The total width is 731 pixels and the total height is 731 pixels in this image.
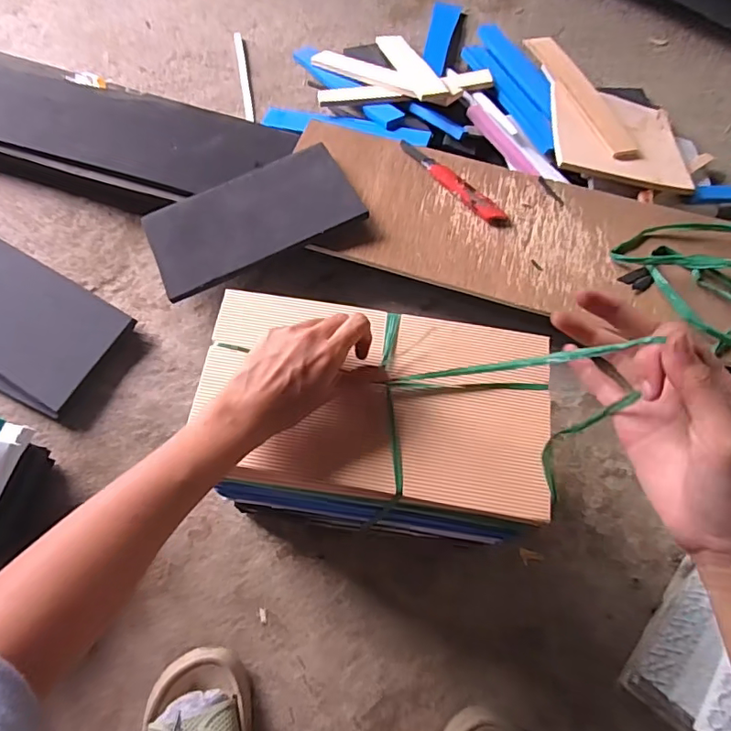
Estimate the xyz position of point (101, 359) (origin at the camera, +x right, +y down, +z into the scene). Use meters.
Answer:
(-0.347, -0.008, 0.664)

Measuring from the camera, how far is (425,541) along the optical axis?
0.620m

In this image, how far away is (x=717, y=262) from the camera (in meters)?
0.657

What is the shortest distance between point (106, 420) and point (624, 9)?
1.205 meters

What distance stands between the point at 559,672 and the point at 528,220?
55.5cm

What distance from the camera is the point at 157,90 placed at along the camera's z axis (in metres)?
0.903

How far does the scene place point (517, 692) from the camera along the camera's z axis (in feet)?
1.833

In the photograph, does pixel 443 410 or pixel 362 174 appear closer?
pixel 443 410

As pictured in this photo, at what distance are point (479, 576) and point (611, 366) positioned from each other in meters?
0.378

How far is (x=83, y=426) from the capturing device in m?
0.648

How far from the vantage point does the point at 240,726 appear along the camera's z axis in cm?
50.9

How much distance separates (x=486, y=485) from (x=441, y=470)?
1.39 inches

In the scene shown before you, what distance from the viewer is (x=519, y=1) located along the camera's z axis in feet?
3.427

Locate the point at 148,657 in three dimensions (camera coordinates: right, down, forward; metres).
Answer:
(-0.232, 0.311, 0.548)

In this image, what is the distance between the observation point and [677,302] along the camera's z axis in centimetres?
65.3

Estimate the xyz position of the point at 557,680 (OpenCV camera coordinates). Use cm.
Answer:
(20.2, 33.3, 56.3)

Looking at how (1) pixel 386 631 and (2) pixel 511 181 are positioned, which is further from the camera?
(2) pixel 511 181

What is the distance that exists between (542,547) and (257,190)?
58.7 cm

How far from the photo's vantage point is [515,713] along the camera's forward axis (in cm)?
55.1

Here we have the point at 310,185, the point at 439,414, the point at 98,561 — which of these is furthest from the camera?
the point at 310,185

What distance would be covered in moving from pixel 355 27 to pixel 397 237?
0.573 metres

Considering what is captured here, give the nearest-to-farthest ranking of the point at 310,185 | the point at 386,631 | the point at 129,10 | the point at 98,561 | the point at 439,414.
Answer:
1. the point at 98,561
2. the point at 439,414
3. the point at 386,631
4. the point at 310,185
5. the point at 129,10
